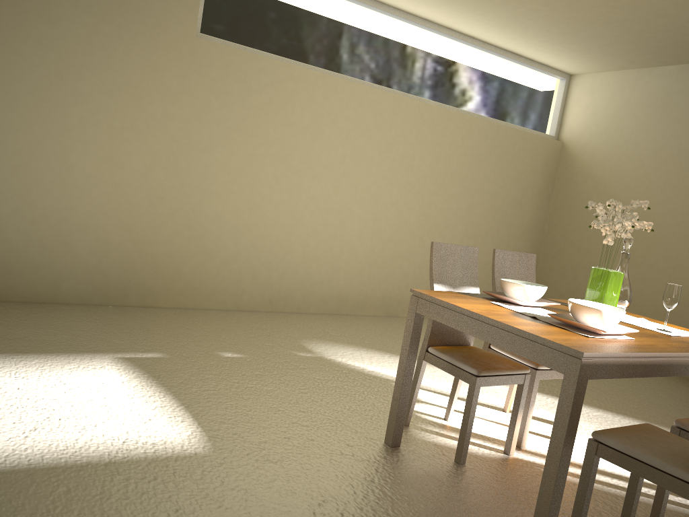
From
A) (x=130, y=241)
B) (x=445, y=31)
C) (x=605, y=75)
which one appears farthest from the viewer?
(x=605, y=75)

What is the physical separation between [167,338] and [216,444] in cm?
164

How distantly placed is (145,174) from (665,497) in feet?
13.2

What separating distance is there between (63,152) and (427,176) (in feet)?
11.1

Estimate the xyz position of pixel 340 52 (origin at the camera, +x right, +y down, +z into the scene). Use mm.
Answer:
(-34, -1901, 5501)

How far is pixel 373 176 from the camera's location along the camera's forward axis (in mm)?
5794

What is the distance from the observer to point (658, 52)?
5.68 m

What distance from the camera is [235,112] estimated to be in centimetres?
498

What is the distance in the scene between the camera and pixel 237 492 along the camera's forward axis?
2.29 m

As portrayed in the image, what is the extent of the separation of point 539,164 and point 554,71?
1.09 meters

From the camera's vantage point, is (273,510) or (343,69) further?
(343,69)

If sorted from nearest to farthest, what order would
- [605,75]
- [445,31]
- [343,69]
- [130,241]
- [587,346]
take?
[587,346]
[130,241]
[343,69]
[445,31]
[605,75]

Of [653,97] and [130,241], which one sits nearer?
[130,241]

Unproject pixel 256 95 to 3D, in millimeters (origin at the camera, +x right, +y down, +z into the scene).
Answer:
(-743, -1380, 5047)

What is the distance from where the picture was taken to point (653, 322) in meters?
3.19

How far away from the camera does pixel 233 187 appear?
200 inches

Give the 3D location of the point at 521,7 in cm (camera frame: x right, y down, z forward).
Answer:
(151, -215, 509)

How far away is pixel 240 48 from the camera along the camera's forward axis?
16.4 feet

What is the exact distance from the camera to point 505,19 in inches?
216

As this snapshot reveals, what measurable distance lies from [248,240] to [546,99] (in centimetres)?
401

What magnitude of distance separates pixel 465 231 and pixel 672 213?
2019 millimetres

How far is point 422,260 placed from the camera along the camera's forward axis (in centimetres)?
630

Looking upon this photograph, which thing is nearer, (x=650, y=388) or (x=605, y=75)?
(x=650, y=388)
